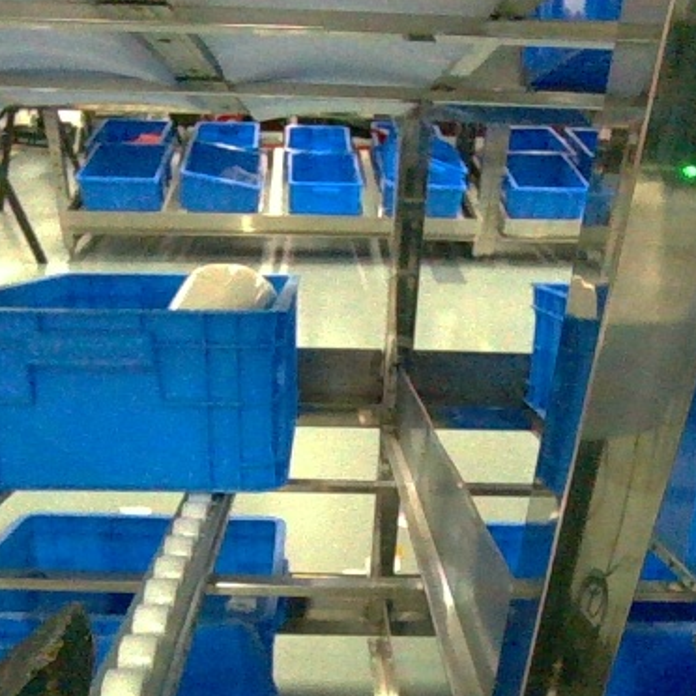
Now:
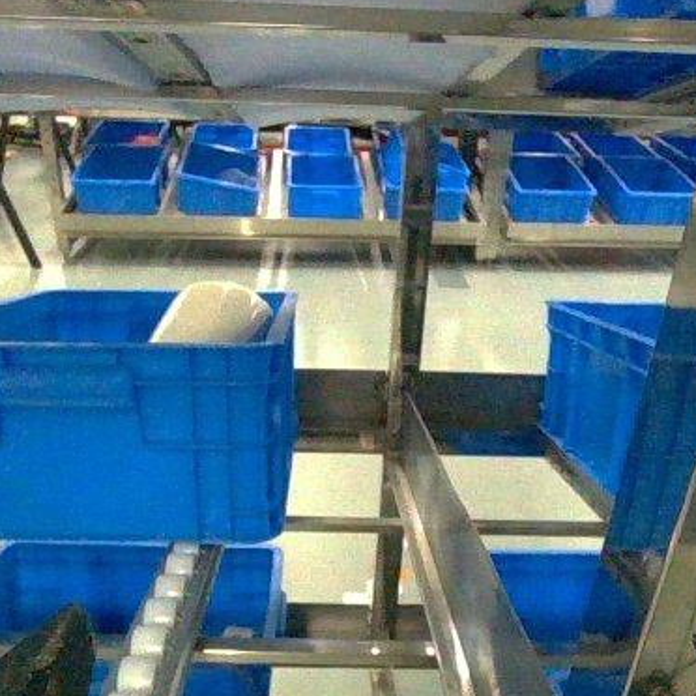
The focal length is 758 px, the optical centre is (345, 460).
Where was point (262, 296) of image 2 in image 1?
[267, 278]
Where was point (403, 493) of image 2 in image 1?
[397, 460]
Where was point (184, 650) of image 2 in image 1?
[198, 583]
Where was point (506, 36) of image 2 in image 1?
[483, 36]
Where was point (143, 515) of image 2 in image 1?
[161, 467]
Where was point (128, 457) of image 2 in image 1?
[148, 414]
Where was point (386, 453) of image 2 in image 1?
[382, 427]
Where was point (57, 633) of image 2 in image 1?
on the gripper
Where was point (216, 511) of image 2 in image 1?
[227, 462]
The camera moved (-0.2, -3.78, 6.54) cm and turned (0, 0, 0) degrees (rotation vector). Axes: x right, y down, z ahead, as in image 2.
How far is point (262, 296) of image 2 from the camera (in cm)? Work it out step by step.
In image 1: (267, 278)
Lens distortion: small
With the camera's turn undone = (267, 278) rotated by (0, 0, 0) degrees = (267, 278)
Disparity in y = 278 - 296 = -18 px
Pixels from centre = 278 - 460 = -182 px
Depth = (focal length · move down - pixels from centre · move ahead) / disparity = (758 · (-3.78) - (-182) · 6.54) / (-18) = (-2865.24 - (-1190.28)) / (-18) = -1674.96 / (-18) = 93.1 cm
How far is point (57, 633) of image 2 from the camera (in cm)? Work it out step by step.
In image 1: it moves with the camera, so can't triangulate
Depth by eye ≈ 9.0 cm
